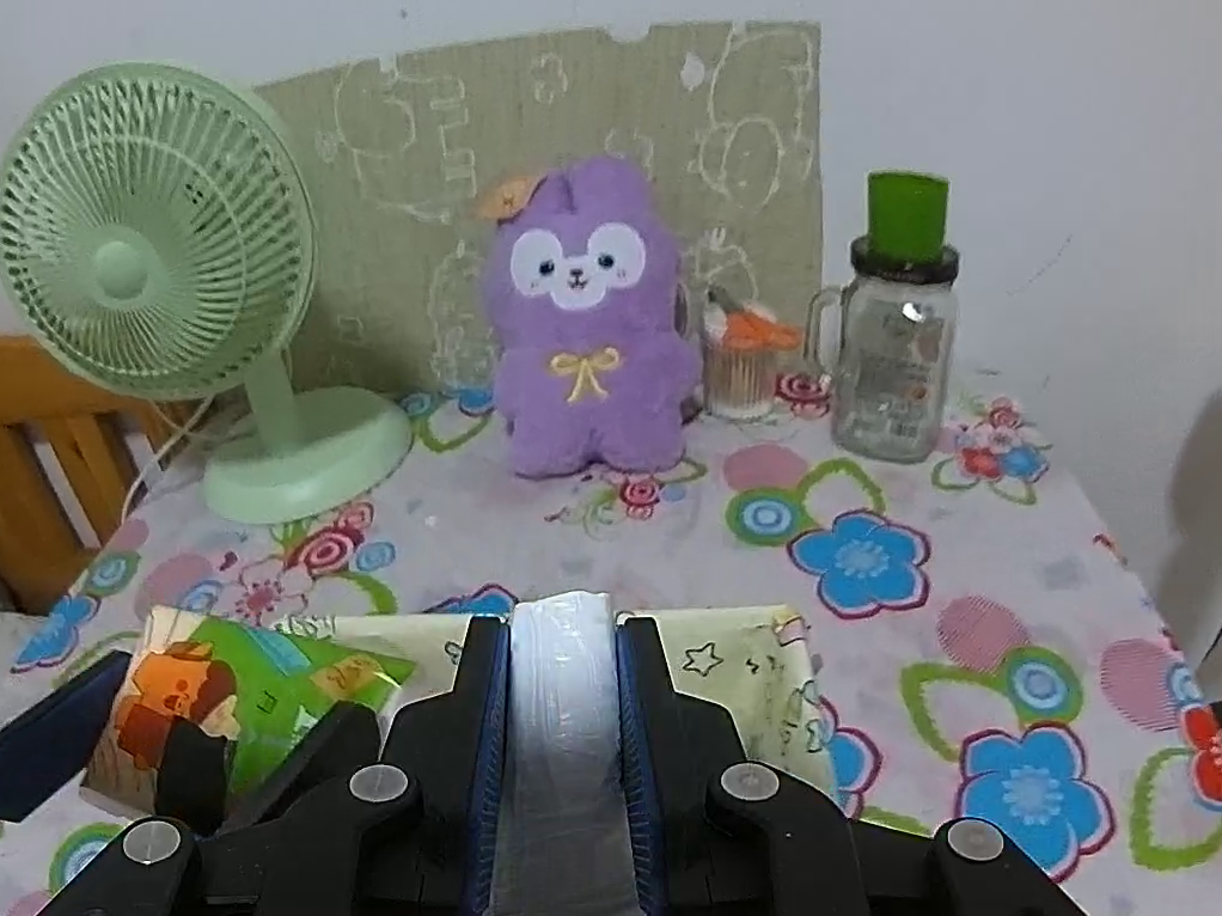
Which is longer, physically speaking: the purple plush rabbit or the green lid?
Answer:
The purple plush rabbit.
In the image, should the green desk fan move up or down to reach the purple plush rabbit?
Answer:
Down.
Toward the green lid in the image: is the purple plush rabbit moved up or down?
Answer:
Up.
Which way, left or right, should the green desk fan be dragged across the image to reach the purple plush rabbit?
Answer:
Right.
